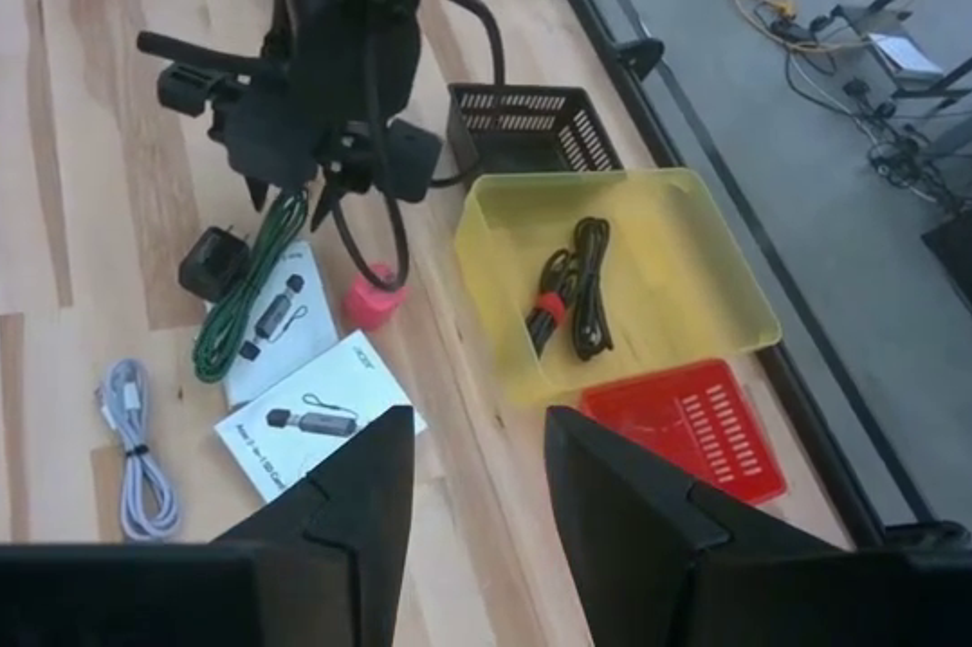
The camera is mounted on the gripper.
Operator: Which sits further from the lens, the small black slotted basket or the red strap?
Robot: small black slotted basket
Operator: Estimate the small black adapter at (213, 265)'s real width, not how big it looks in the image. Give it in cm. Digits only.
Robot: 3.3
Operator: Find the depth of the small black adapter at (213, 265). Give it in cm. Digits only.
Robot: 38.6
